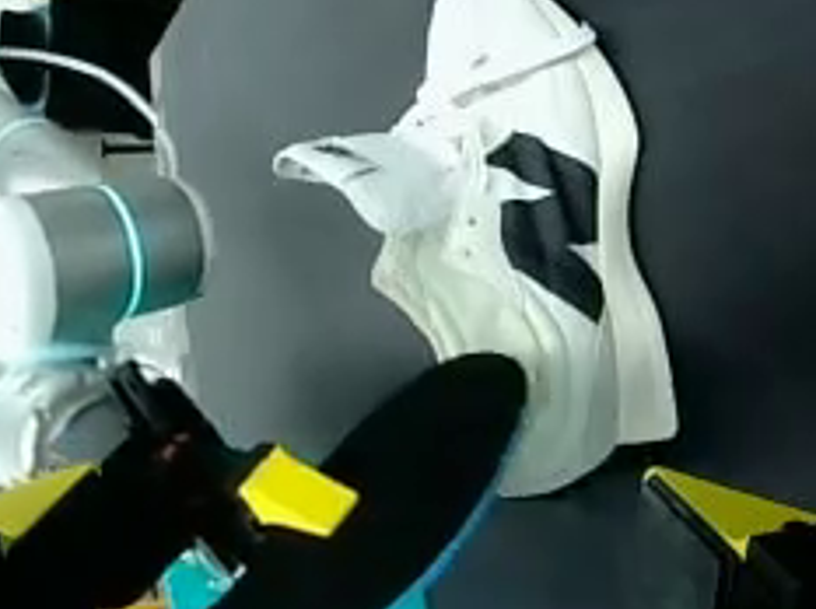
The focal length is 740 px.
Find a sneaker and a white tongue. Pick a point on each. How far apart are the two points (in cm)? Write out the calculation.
Sneaker: at (495, 194), depth ~ 34.9 cm
White tongue: at (386, 176), depth ~ 32.1 cm
Difference in the image plane ~ 5.3 cm
Depth difference = 34.9 - 32.1 = 2.8 cm
Straight-line distance = sqrt(difference in the image plane**2 + depth difference**2) = sqrt(5.3**2 + 2.8**2) = 6.0 cm
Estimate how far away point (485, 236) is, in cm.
33.7
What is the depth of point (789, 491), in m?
0.287
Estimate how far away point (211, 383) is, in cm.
100.2
